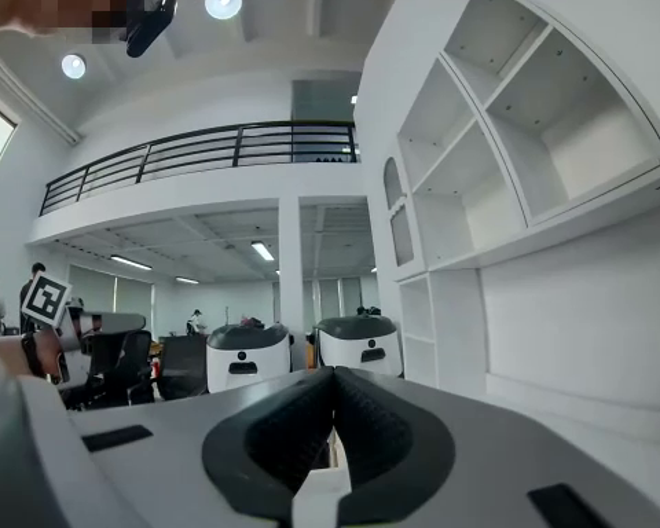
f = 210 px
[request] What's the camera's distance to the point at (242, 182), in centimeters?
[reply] 219.1 centimeters
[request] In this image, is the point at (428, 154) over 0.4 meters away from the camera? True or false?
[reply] true
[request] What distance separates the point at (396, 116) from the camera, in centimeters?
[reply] 130.9 centimeters
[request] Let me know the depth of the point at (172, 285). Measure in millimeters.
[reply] 6136 millimeters
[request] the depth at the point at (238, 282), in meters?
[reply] 6.516 meters
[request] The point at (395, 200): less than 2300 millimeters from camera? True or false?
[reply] true
